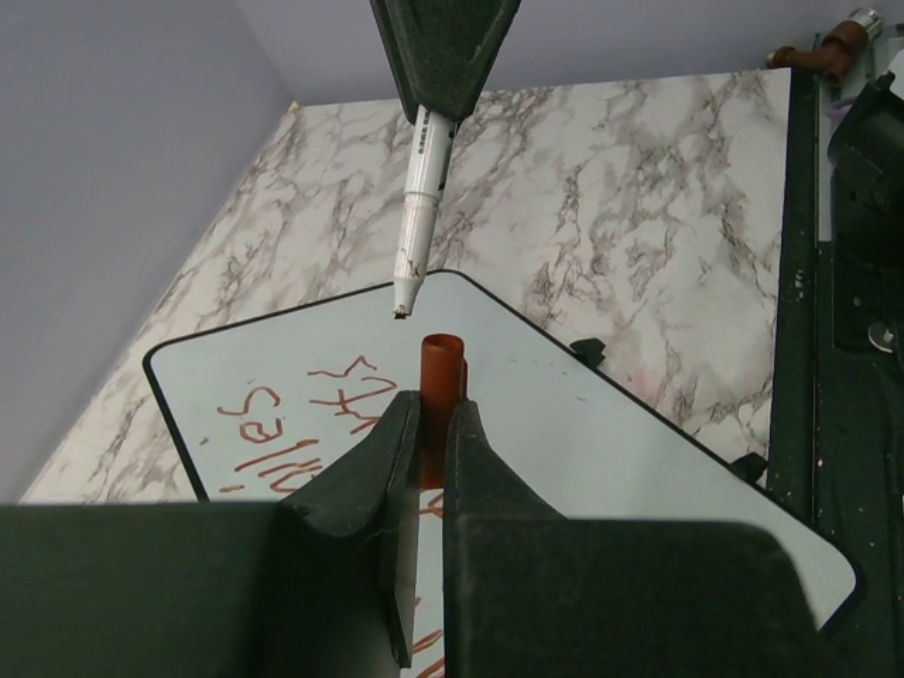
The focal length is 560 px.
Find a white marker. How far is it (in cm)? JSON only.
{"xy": [434, 133], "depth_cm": 13.0}
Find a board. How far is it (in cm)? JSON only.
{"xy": [264, 399], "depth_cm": 38.9}
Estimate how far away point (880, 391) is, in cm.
40.0
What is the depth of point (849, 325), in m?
0.43
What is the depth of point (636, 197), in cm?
57.1
